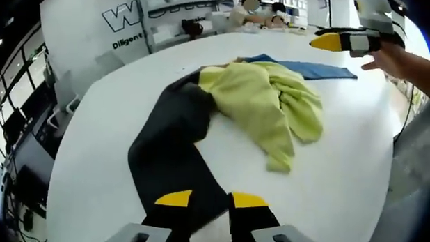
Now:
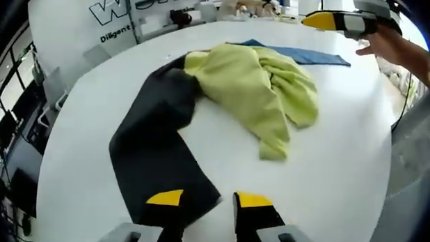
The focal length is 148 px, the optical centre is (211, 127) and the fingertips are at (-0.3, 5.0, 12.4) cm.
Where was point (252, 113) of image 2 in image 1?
[261, 130]
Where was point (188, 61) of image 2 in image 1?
[202, 76]
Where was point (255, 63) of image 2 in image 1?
[266, 84]
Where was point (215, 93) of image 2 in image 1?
[228, 109]
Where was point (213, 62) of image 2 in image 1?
[228, 81]
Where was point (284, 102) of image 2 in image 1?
[291, 118]
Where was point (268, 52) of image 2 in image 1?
[278, 70]
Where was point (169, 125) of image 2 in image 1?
[186, 138]
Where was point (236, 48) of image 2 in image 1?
[249, 67]
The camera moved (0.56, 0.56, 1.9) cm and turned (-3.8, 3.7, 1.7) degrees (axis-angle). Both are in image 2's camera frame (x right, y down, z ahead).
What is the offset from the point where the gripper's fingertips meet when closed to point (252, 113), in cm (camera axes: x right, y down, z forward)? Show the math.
In image 1: (261, 130)
Lens distortion: small
Corrected for the turn = (261, 130) rotated by (3.8, -3.7, -1.7) degrees = (251, 119)
Disparity in y = 119 - 113 = 6 px, too small to triangulate
Depth ≈ 16.0 cm
Right of the camera ≈ 4.6 cm
Down from the camera ≈ -1.5 cm
Offset = (right, down, depth) - fingertips = (4.6, -1.5, 16.0) - (-0.3, 5.0, 12.4) = (4.9, -6.5, 3.6) cm
If I closed now, would that point be between the fingertips? no
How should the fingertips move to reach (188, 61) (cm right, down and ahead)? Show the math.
In image 1: (202, 76)
Lens distortion: small
Corrected for the turn = (202, 76) rotated by (3.8, -3.7, -1.7) degrees = (190, 65)
Disparity in y = 65 - 61 = 4 px, too small to triangulate
Depth ≈ 30.2 cm
Right of the camera ≈ -5.1 cm
Down from the camera ≈ -14.4 cm
Offset = (right, down, depth) - fingertips = (-5.1, -14.4, 30.2) - (-0.3, 5.0, 12.4) = (-4.8, -19.4, 17.8) cm
If I closed now, would that point be between the fingertips? no
